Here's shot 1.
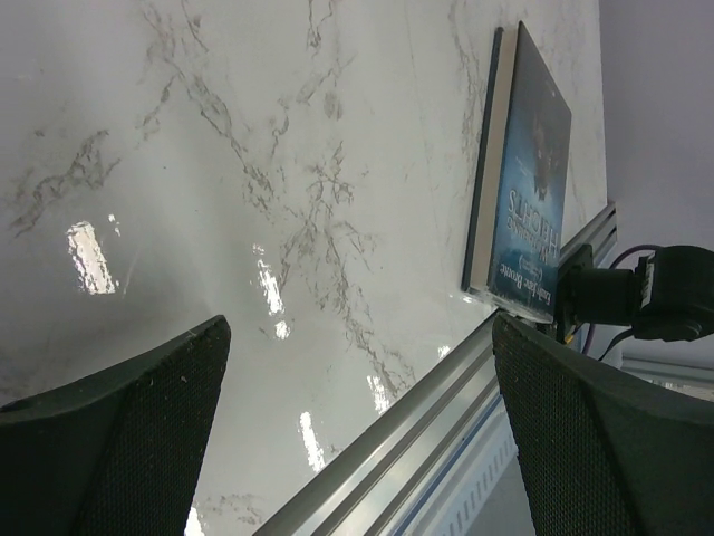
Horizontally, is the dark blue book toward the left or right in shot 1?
right
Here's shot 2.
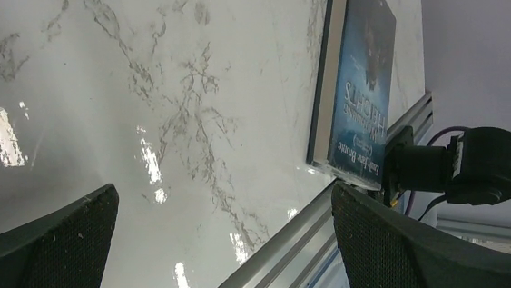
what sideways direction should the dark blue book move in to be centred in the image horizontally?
left
